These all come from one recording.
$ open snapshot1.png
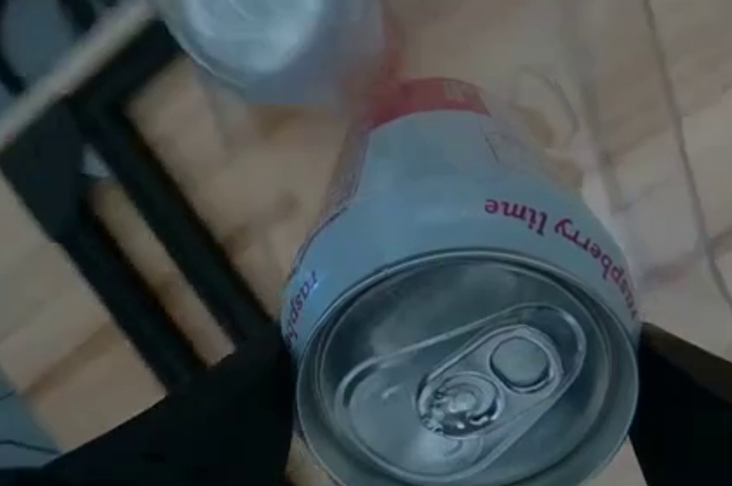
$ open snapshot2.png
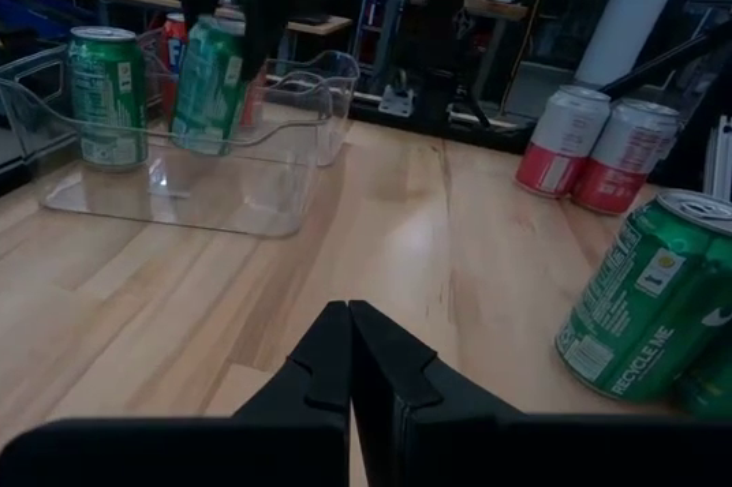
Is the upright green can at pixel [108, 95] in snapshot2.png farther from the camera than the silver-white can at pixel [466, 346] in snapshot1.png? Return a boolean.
true
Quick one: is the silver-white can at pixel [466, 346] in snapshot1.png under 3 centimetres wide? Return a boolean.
false
